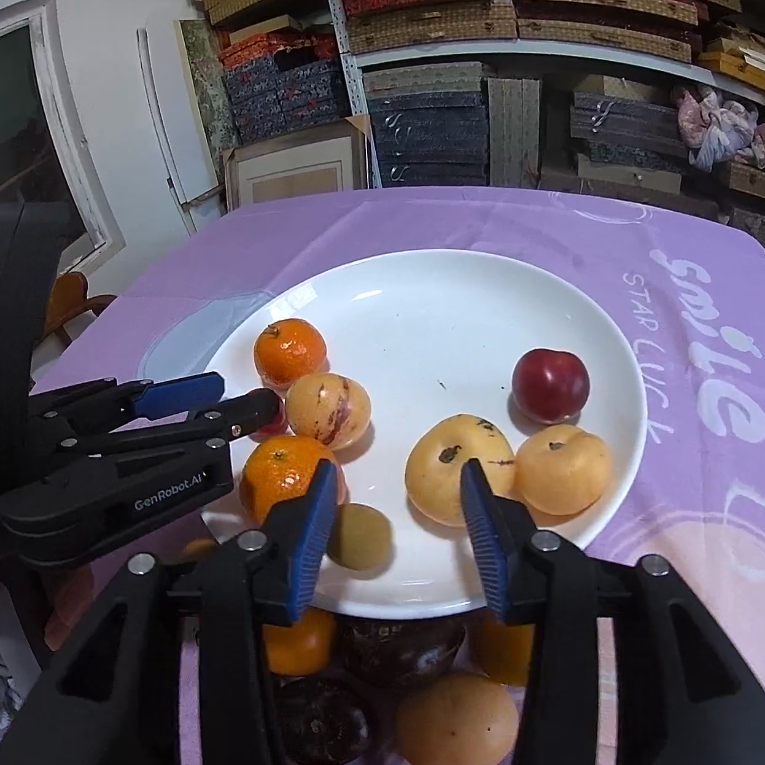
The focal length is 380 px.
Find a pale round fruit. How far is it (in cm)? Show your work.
Location: (432, 477)
Endpoints: (411, 500), (505, 438)
Apparent span = √((505 - 411)² + (500 - 438)²) = 113 px
Physical span ≈ 4.6 cm
Depth = focal length × physical span / apparent span = 380 × 4.6 / 113 = 15.5 cm
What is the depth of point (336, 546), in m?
0.133
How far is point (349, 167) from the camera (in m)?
1.120
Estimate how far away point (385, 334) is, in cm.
26.9
